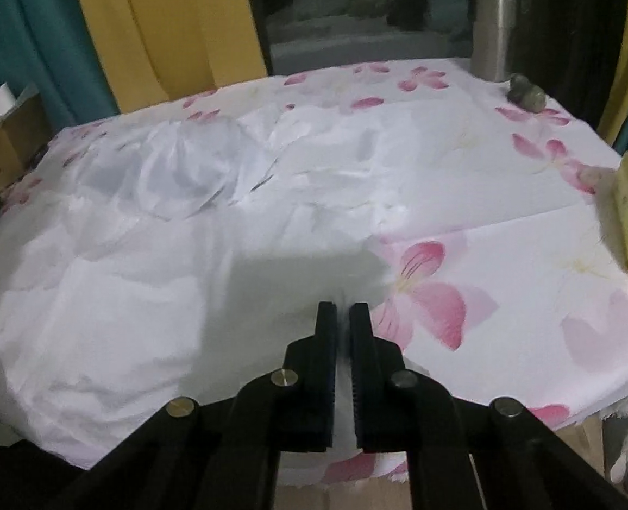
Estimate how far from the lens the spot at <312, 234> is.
It's about 26.2 centimetres away.
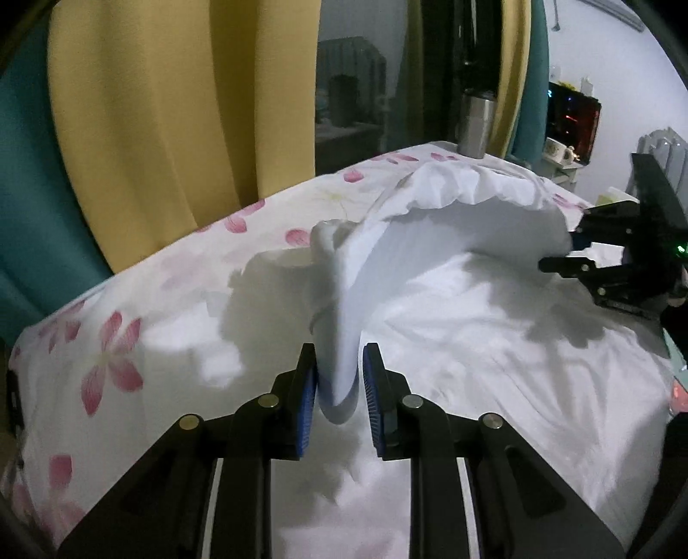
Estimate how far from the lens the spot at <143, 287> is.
It's about 22.5 centimetres away.
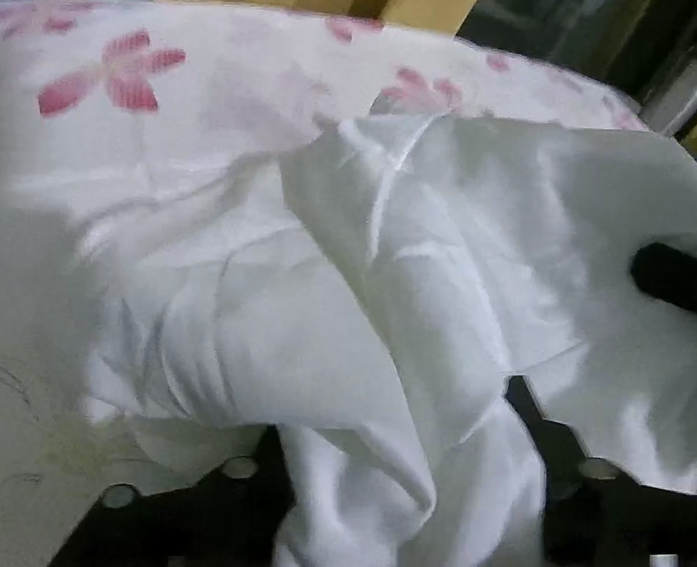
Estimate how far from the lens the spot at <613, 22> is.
It's about 88.4 centimetres away.
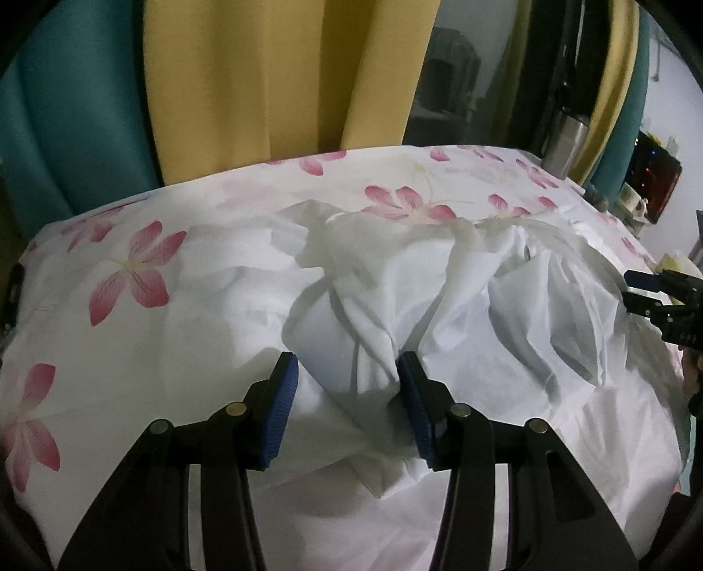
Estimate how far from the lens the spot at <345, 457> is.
It's about 9.9 centimetres away.
